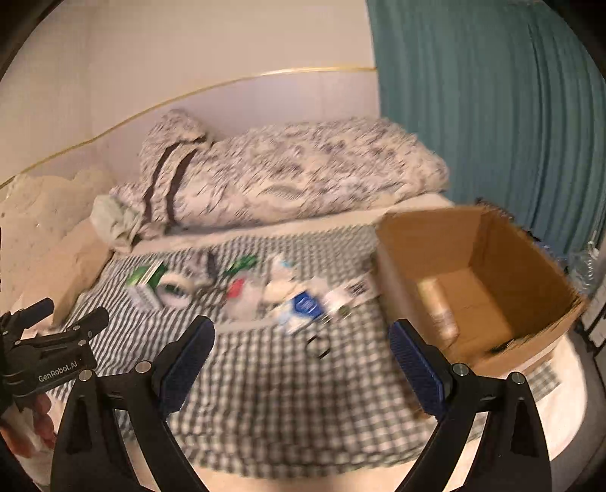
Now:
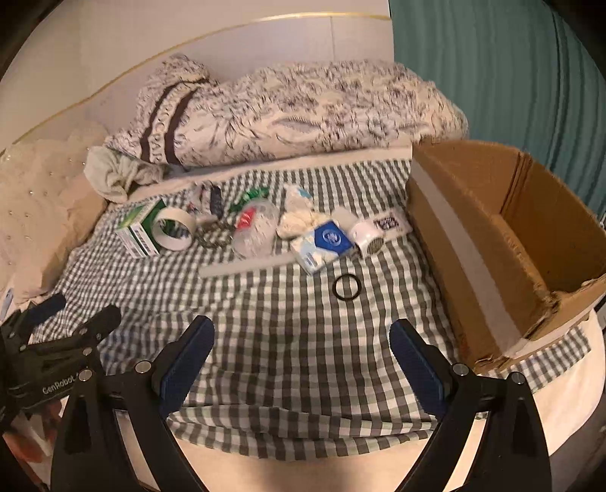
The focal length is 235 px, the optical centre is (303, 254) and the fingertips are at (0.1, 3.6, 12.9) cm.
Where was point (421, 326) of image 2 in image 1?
[379, 378]
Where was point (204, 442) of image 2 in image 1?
[199, 463]
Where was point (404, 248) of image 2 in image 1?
[370, 311]
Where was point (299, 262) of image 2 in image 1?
[279, 325]
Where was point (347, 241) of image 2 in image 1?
[319, 308]
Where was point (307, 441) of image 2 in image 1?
[286, 464]
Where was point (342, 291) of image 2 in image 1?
[313, 350]
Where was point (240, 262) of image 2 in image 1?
[231, 324]
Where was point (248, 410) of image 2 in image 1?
[236, 439]
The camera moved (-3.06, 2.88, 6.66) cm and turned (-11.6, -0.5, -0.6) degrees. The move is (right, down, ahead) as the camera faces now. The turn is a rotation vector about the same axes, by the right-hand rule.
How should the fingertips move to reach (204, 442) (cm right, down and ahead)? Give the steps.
Match in image 1: (199, 463)
Lens distortion: too large to triangulate
Depth: about 15.8 cm
Right of the camera: about -9.6 cm
Down from the camera: about 18.5 cm
Offset = (right, down, depth) - fingertips = (-9.6, 18.5, 15.8) - (0.1, 3.6, 12.9) = (-9.7, 14.9, 2.9) cm
Between the fingers? no
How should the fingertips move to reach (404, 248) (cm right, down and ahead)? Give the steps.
Match in image 1: (370, 311)
Lens distortion: too large to triangulate
Depth: about 31.3 cm
Right of the camera: about 14.4 cm
Down from the camera: about -0.8 cm
Offset = (right, down, depth) - fingertips = (14.4, -0.8, 31.3) - (0.1, 3.6, 12.9) = (14.3, -4.4, 18.4) cm
Between the fingers? no
